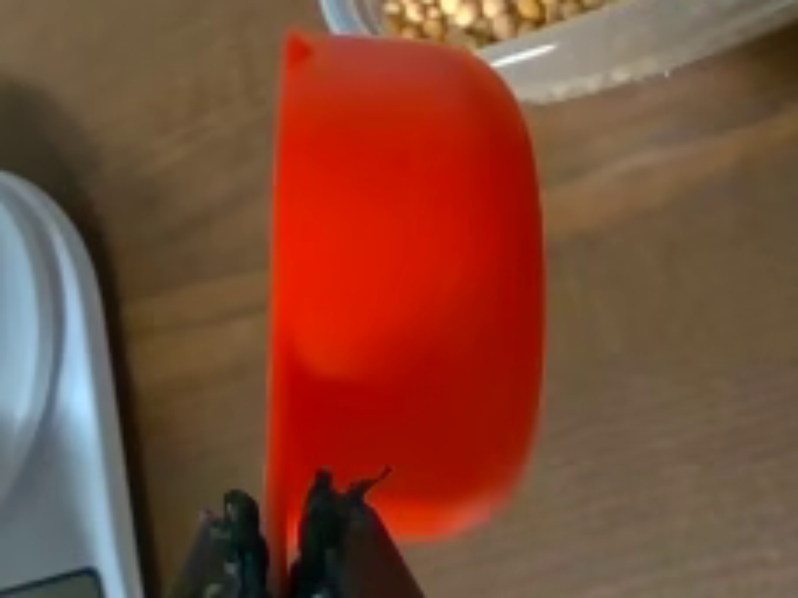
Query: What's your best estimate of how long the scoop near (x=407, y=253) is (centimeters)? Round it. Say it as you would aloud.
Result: five centimetres
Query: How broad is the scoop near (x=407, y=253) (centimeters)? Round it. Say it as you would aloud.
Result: three centimetres
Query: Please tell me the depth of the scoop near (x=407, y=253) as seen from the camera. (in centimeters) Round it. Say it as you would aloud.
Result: eleven centimetres
